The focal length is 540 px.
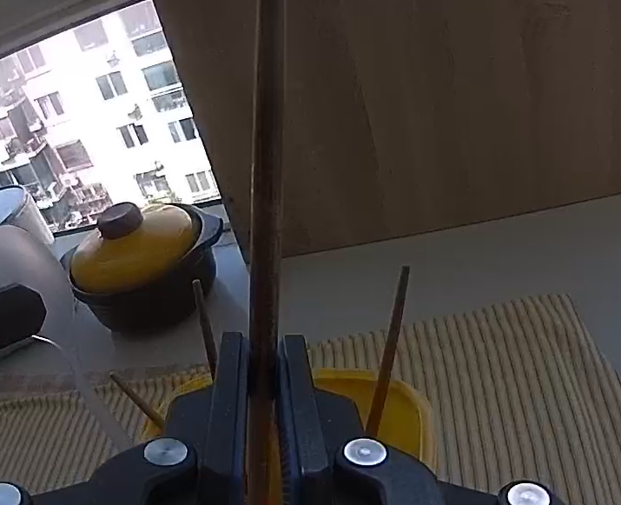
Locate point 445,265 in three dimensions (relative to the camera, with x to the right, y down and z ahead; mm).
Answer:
(138, 15, 534)

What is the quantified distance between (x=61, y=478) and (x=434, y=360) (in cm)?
34.1

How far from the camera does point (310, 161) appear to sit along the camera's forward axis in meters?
0.547

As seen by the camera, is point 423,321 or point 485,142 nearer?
point 423,321

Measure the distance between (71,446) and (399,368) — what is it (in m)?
0.304

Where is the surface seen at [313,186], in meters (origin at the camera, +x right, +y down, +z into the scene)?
(0.003, -0.070, 0.563)

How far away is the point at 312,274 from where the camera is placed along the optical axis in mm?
576

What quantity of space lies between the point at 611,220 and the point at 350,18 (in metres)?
0.346

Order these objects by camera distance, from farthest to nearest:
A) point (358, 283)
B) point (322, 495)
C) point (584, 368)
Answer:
point (358, 283)
point (584, 368)
point (322, 495)

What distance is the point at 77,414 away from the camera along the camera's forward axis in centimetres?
46.9

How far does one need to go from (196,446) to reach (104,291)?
46.0 centimetres

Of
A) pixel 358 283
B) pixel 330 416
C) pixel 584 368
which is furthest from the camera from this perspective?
pixel 358 283

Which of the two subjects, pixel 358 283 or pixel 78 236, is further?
pixel 78 236

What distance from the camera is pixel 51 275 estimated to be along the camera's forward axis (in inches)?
23.22

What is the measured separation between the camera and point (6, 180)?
70.2 centimetres

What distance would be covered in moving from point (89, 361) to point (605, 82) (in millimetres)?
625

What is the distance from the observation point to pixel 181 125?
0.646 meters

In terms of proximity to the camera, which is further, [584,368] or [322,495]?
[584,368]

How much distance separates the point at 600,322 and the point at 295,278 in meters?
0.318

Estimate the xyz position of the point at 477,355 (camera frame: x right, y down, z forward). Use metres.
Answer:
(0.139, 0.087, 0.424)

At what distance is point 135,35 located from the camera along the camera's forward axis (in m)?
0.575

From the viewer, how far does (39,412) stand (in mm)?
479

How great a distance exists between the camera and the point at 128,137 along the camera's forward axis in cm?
65.9
